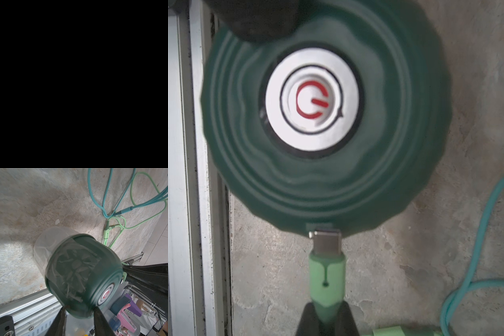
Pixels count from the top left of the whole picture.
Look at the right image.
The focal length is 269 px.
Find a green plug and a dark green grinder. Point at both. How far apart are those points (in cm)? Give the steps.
Green plug: pixel (327, 272), depth ≈ 7.9 cm
Dark green grinder: pixel (326, 176), depth ≈ 7.5 cm
Gap in the image plane ≈ 2.6 cm
Depth gap = 7.9 − 7.5 = 0.4 cm
Distance = √(gap in the image plane² + depth gap²) = √(2.6² + 0.4²) = 2.6 cm
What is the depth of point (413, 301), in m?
0.189
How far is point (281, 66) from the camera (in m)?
0.072
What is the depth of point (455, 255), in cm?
18.2
